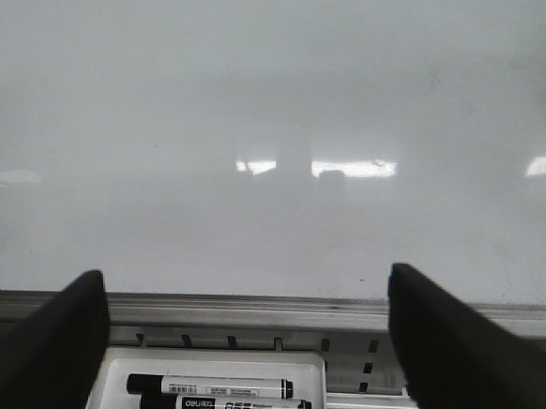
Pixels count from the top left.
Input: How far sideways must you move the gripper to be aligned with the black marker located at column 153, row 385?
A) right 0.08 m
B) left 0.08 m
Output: B)
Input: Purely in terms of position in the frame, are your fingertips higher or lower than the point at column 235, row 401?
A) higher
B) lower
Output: A)
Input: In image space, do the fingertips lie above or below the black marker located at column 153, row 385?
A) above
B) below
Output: A)
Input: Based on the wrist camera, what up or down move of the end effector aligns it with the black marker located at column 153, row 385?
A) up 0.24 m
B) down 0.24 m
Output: B)
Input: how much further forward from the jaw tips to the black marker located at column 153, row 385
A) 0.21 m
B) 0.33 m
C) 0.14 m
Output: A)
